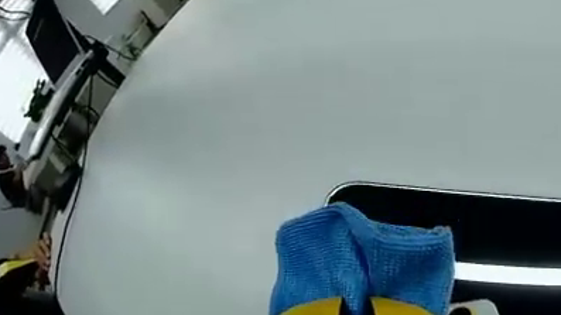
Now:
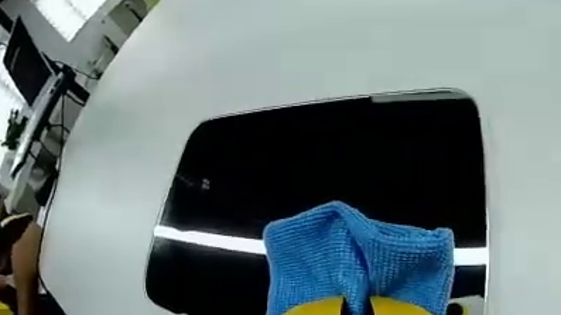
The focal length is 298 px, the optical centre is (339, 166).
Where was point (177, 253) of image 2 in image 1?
out of view
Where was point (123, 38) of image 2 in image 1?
[163, 19]
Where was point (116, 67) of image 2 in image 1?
[154, 53]
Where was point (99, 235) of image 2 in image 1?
[149, 309]
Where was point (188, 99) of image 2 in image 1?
[299, 130]
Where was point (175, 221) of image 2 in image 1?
out of view
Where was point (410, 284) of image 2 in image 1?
moved
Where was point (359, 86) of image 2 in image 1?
out of view
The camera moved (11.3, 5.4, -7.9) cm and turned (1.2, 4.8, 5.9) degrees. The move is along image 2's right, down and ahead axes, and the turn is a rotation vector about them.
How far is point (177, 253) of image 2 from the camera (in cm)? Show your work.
Match in image 1: out of view, so can't triangulate
Depth by eye: about 18.3 cm
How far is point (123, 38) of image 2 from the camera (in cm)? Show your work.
Match in image 1: (163, 19)
Lens distortion: too large to triangulate
Depth by eye: about 358.6 cm
